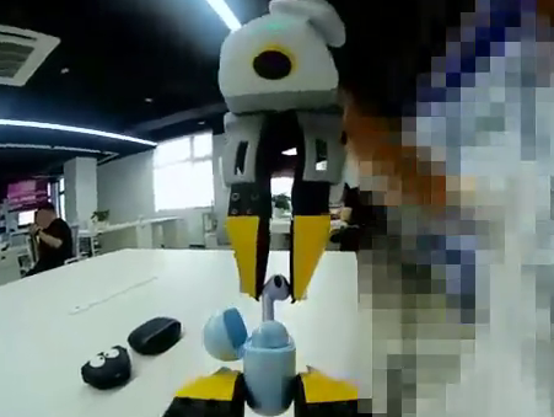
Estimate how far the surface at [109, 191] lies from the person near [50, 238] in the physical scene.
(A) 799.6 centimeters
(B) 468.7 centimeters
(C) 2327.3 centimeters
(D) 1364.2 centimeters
(B)
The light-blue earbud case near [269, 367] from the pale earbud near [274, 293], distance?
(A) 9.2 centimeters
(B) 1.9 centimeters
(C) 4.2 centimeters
(C)
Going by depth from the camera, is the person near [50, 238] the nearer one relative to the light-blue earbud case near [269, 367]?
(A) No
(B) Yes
(A)
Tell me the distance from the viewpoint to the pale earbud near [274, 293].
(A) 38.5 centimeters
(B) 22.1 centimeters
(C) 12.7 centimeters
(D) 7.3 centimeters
(C)
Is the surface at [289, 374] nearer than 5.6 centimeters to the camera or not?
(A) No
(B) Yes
(A)
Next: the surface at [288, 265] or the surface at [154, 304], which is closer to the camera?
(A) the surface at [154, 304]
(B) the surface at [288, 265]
(A)
